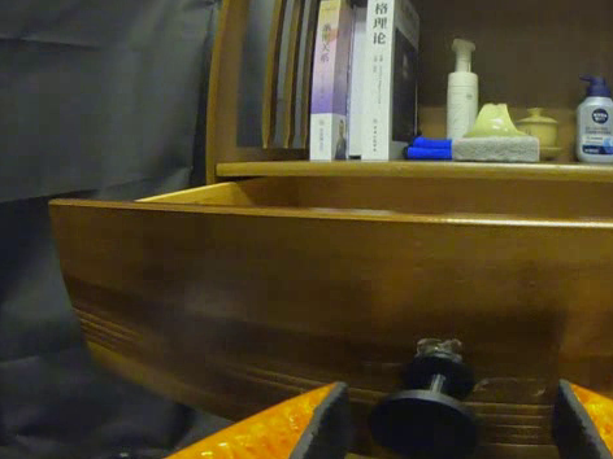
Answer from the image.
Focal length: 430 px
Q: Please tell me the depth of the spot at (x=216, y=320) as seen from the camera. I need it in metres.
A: I'd say 0.185 metres.
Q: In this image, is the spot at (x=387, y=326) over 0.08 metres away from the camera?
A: yes
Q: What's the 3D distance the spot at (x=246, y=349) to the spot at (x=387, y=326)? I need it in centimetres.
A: ~7.1 centimetres
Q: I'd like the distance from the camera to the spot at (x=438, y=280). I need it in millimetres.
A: Around 131 millimetres.
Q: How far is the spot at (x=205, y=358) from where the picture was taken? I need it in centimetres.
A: Close to 19.8 centimetres.
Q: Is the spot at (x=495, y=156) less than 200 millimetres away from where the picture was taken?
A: no
